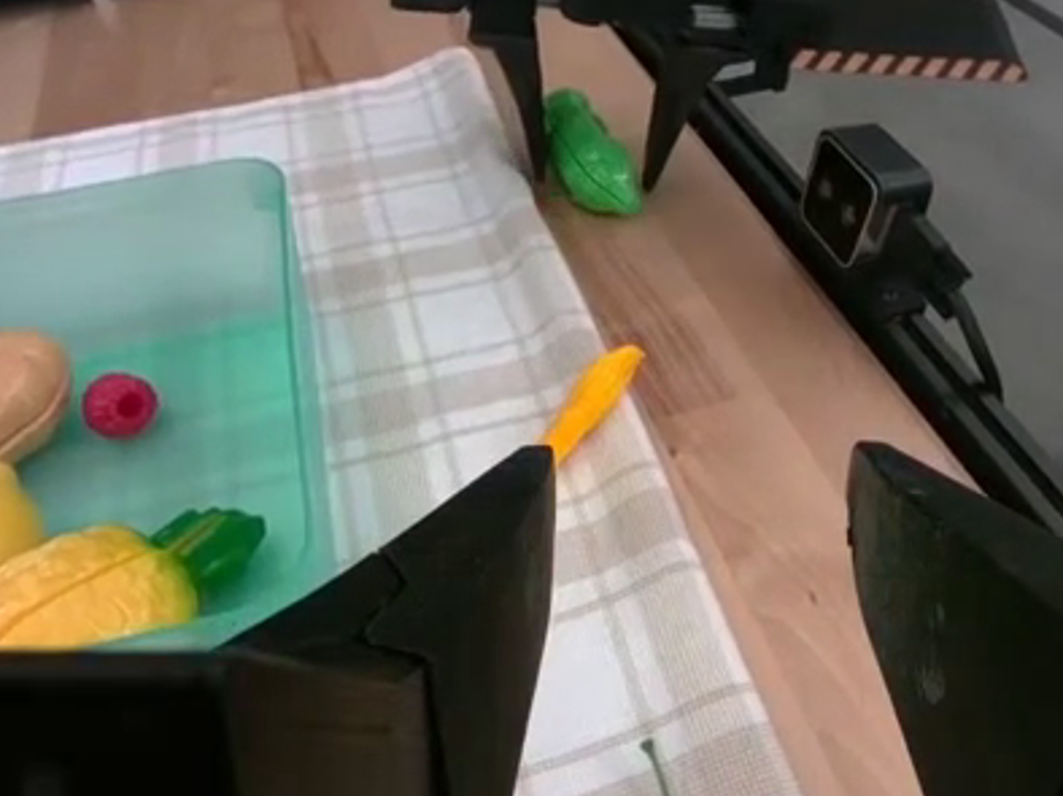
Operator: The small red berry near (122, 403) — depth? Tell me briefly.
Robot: Estimated at 29.9 centimetres.
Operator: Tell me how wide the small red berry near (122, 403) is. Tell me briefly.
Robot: Something like 2.3 centimetres.
